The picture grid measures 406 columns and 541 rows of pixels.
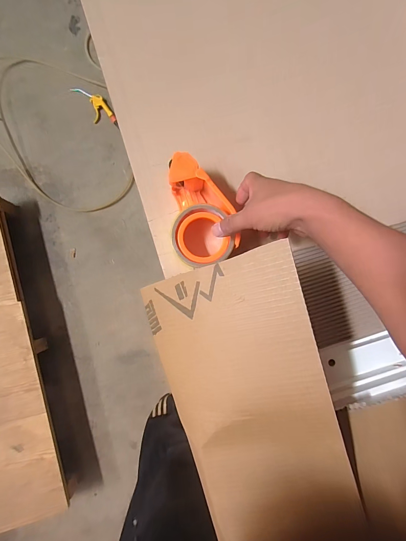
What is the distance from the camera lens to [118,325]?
119.3cm

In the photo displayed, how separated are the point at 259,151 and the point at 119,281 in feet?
2.98

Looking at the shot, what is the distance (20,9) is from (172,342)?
1.69 m

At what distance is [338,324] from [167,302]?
0.26 meters

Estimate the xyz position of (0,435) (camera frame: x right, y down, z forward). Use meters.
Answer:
(-0.693, 0.566, 0.973)

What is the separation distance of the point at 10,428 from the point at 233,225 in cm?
110.9

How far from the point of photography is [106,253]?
120.0 centimetres

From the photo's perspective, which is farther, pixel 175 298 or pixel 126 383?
pixel 126 383

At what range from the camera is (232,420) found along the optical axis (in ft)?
1.04

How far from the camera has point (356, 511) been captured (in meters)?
0.31

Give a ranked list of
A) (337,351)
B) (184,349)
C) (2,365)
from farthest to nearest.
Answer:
(2,365)
(337,351)
(184,349)

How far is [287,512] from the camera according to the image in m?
0.32

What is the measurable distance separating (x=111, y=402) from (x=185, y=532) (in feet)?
2.58

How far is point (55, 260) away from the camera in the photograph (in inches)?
45.77

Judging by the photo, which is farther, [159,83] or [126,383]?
[126,383]

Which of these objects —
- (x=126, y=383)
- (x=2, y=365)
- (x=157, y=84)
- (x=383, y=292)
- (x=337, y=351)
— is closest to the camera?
(x=383, y=292)

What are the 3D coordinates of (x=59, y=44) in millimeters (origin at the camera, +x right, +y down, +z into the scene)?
(-622, -976, 1230)

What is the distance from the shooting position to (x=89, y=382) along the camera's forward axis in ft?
3.68

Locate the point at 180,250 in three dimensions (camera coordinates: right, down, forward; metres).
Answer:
(-0.031, -0.027, 0.392)

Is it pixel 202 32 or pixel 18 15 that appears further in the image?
pixel 18 15

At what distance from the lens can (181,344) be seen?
35.8cm

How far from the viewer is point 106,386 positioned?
113.4 centimetres

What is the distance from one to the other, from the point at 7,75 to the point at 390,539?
1.77 metres
